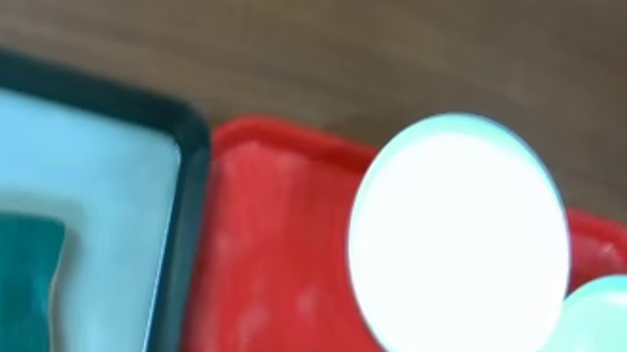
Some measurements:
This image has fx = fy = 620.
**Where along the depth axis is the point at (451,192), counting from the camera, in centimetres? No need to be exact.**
About 46 centimetres

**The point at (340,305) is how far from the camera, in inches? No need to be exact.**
About 16 inches

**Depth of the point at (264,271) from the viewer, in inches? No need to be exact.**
About 15 inches

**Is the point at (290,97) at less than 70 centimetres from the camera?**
Yes

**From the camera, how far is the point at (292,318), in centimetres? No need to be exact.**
About 39 centimetres

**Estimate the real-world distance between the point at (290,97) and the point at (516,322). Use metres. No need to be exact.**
About 0.23 metres

